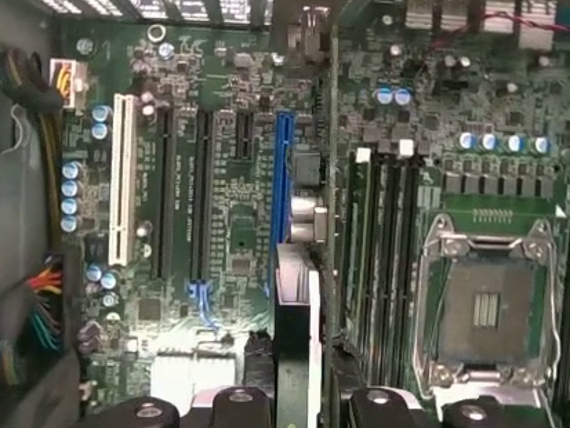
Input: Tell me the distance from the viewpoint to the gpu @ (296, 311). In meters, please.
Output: 0.133 m, roughly.
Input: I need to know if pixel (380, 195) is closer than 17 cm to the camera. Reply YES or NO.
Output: NO
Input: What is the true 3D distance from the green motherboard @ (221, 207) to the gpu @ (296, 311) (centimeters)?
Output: Close to 16.1 cm.
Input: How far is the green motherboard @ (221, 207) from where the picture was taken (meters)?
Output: The camera is 0.288 m from the green motherboard @ (221, 207).
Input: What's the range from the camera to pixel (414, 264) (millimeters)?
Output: Approximately 298 mm.
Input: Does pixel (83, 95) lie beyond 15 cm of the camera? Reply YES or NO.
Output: YES
